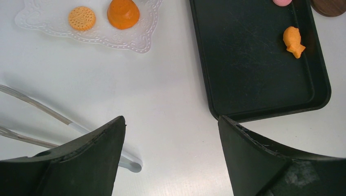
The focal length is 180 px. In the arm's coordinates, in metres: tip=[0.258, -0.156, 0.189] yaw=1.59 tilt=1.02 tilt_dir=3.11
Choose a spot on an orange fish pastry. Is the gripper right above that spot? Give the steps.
Orange fish pastry: at (294, 40)
Spot straight below the gripper: (165, 121)
Offset right in the image ≈ 0.254 m
Offset up in the image ≈ 0.157 m
Image right, in the arm's axes = (cos(yaw), sin(yaw)) = (cos(1.59), sin(1.59)) = (-0.019, 1.000)
Image up, in the arm's axes = (-sin(yaw), cos(yaw)) = (-1.000, -0.019)
Move = offset right · image right + offset up · image up = 0.254 · (-0.019, 1.000) + 0.157 · (-1.000, -0.019) = (-0.162, 0.251) m
Target = tip + move = (0.258, -0.156) + (-0.162, 0.251) = (0.096, 0.095) m
Distance to move = √((-0.162)² + 0.251²) = 0.299 m
Lined up (within 0.02 m)? 0.299 ≥ 0.02, so no
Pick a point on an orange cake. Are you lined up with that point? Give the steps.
Orange cake: at (123, 13)
Spot straight below the gripper: (165, 121)
Offset right in the image ≈ -0.079 m
Offset up in the image ≈ 0.199 m
Image right, in the arm's axes = (cos(yaw), sin(yaw)) = (cos(1.59), sin(1.59)) = (-0.019, 1.000)
Image up, in the arm's axes = (-sin(yaw), cos(yaw)) = (-1.000, -0.019)
Move = offset right · image right + offset up · image up = -0.079 · (-0.019, 1.000) + 0.199 · (-1.000, -0.019) = (-0.197, -0.083) m
Target = tip + move = (0.258, -0.156) + (-0.197, -0.083) = (0.061, -0.239) m
Distance to move = √((-0.197)² + (-0.083)²) = 0.214 m
Lined up (within 0.02 m)? 0.214 ≥ 0.02, so no
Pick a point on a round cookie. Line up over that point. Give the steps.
Round cookie: at (82, 18)
Spot straight below the gripper: (165, 121)
Offset right in the image ≈ -0.158 m
Offset up in the image ≈ 0.192 m
Image right, in the arm's axes = (cos(yaw), sin(yaw)) = (cos(1.59), sin(1.59)) = (-0.019, 1.000)
Image up, in the arm's axes = (-sin(yaw), cos(yaw)) = (-1.000, -0.019)
Move = offset right · image right + offset up · image up = -0.158 · (-0.019, 1.000) + 0.192 · (-1.000, -0.019) = (-0.189, -0.162) m
Target = tip + move = (0.258, -0.156) + (-0.189, -0.162) = (0.069, -0.318) m
Distance to move = √((-0.189)² + (-0.162)²) = 0.249 m
Lined up before the move (within 0.02 m)? 0.249 ≥ 0.02, so no
